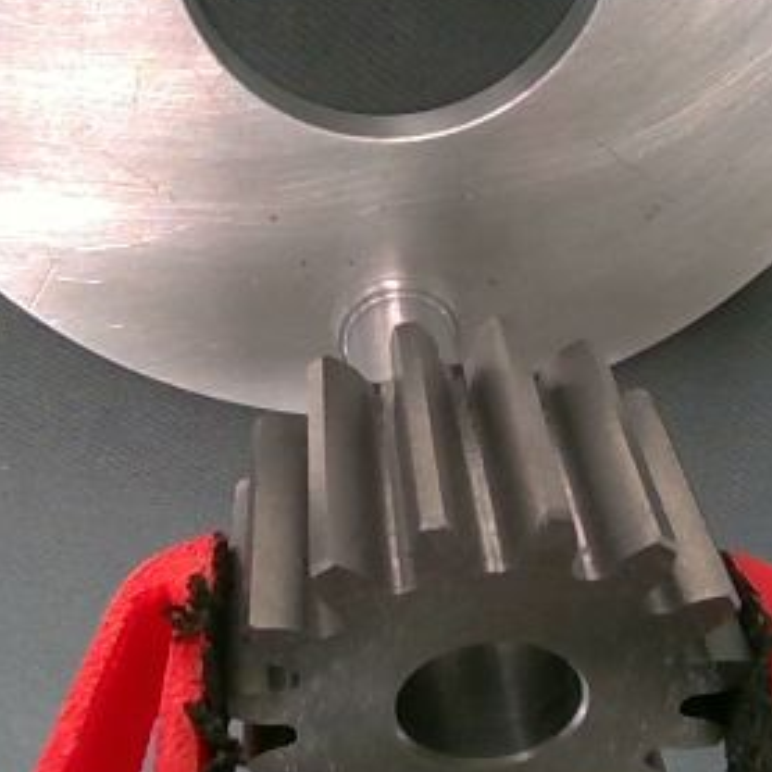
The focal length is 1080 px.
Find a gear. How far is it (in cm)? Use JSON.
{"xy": [490, 603], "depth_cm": 7.9}
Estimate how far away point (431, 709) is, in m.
0.090
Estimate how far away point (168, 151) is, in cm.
13.0
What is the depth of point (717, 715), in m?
0.089
